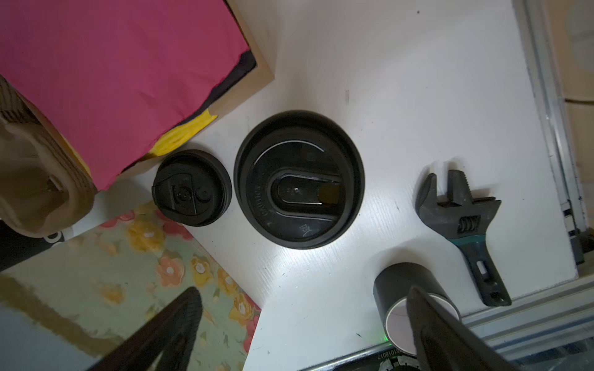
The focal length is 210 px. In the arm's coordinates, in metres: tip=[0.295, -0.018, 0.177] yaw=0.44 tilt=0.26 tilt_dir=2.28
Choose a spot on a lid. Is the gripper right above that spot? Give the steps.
Lid: at (192, 191)
Spot straight below the gripper: (306, 247)
Offset right in the image ≈ -0.136 m
Offset up in the image ≈ 0.008 m
Image right, in the arm's axes = (cos(yaw), sin(yaw)) = (cos(0.44), sin(0.44)) = (0.905, 0.426)
Image up, in the arm's axes = (-sin(yaw), cos(yaw)) = (-0.426, 0.905)
Move = offset right × image right + offset up × image up = -0.136 × (0.905, 0.426) + 0.008 × (-0.426, 0.905) = (-0.126, -0.051) m
Goal = tip + move = (0.295, -0.018) + (-0.126, -0.051) = (0.169, -0.069) m
Length of the move = √((-0.126)² + (-0.051)²) = 0.136 m
Lined up (within 0.02 m)? 0.136 ≥ 0.02, so no
